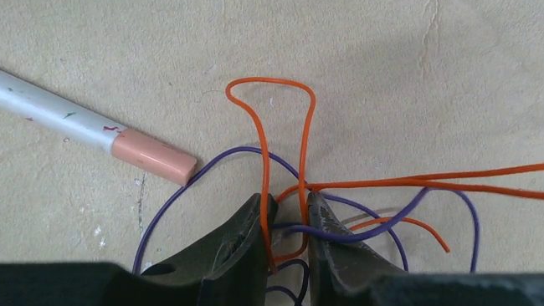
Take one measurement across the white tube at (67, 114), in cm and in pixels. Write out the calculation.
True size ≈ 1.2 cm
Edge pixels: (60, 132), (73, 102)
Size in pixels = √((73 − 60)² + (132 − 102)²) = 33 px
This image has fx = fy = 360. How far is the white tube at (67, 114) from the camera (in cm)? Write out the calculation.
Distance = focal length × true size / size in pixels = 360 × 1.2 / 33 = 13.1 cm
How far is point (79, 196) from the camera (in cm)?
14.3
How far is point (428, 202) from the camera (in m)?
0.164
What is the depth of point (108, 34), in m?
0.145
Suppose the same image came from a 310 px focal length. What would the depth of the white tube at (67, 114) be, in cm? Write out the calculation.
Distance = focal length × true size / size in pixels = 310 × 1.2 / 33 = 11.3 cm
